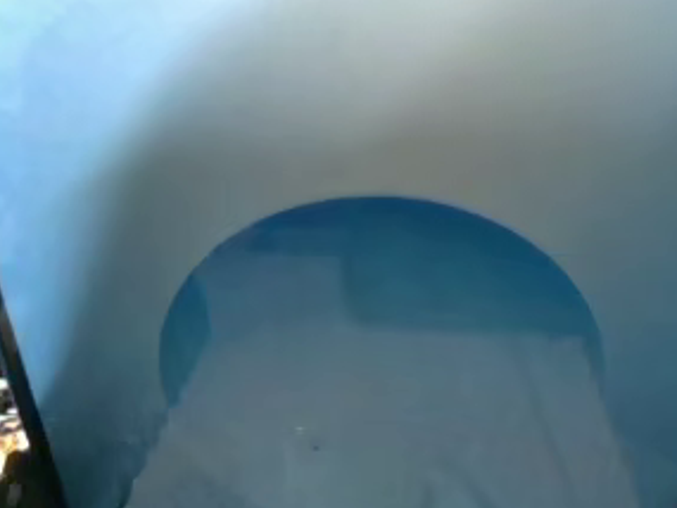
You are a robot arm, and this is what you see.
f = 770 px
Prompt: How far is the surface at 405,271 from where the picture was taken?
Response: The camera is 6.8 cm from the surface at 405,271.

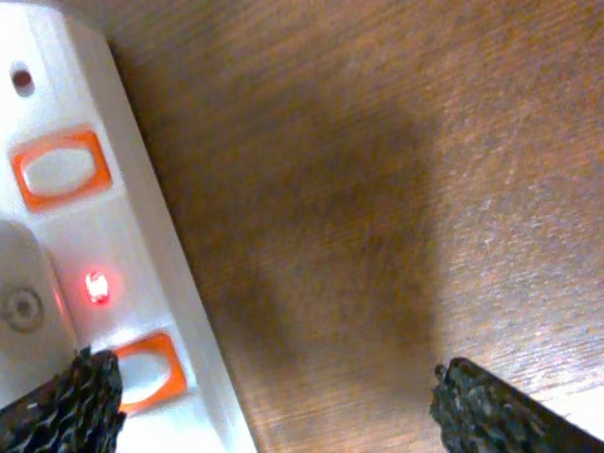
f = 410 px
Prompt: How far is the surface at 595,369 from where the picture was taken?
Response: The camera is 10.2 cm from the surface at 595,369.

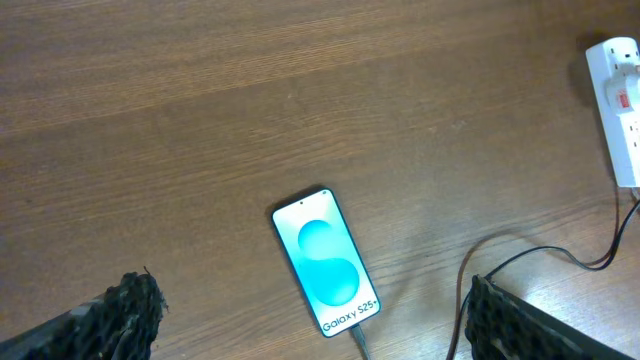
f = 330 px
Prompt: How far is the surface at 50,219 from where the picture was taken?
Response: The camera is 32.5 cm from the surface at 50,219.

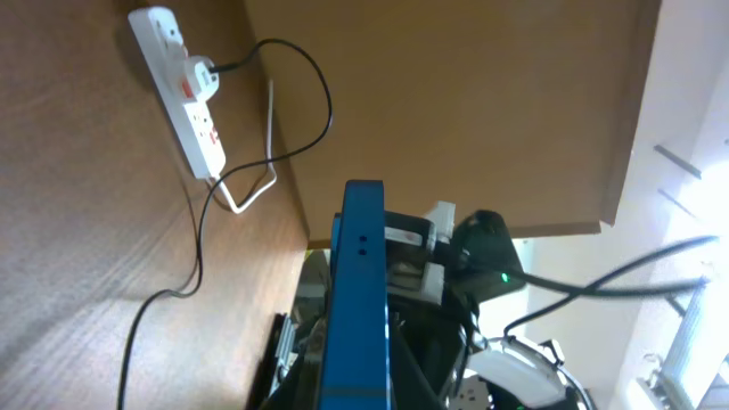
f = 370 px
Prompt: How far is the surface at 58,114 from where the picture was taken?
Response: The camera is 30.6 cm from the surface at 58,114.

